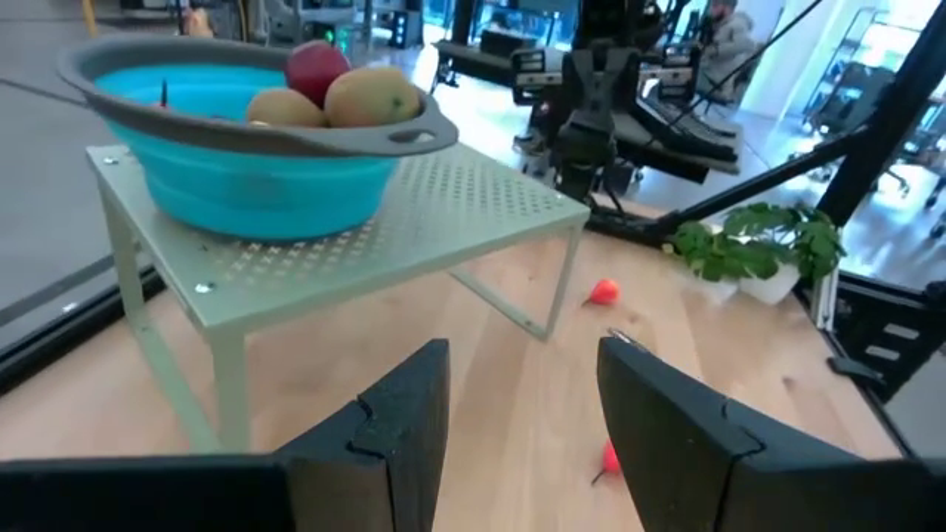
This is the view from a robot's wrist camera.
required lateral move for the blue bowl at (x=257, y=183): left
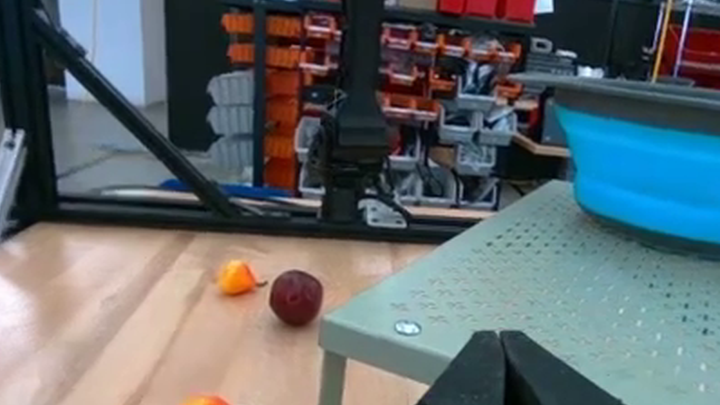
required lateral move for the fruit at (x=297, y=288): left
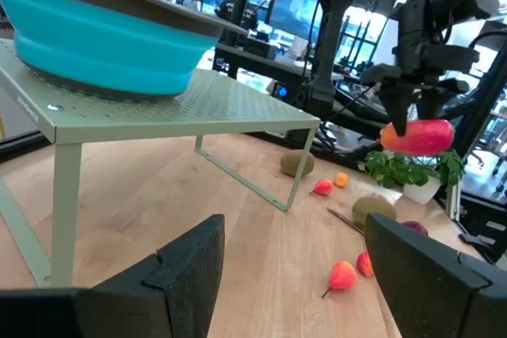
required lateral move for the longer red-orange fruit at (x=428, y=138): right
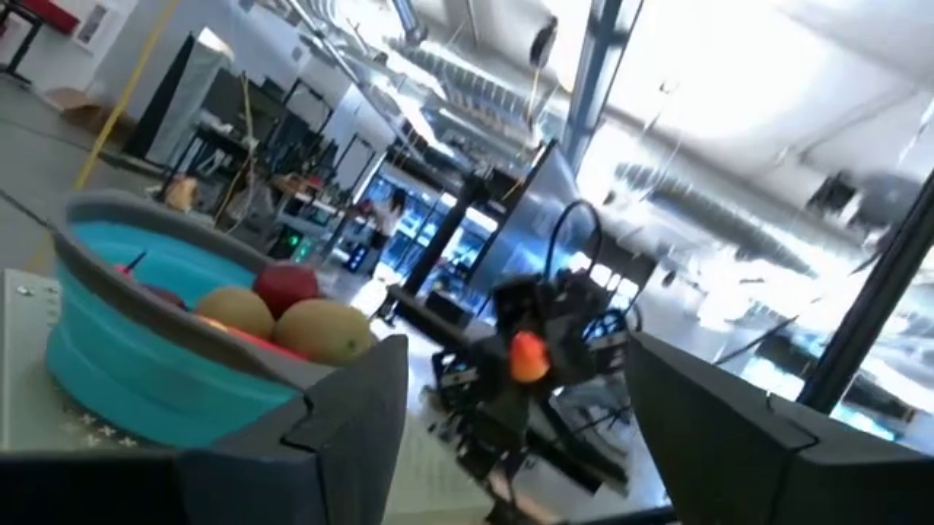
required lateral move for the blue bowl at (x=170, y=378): left
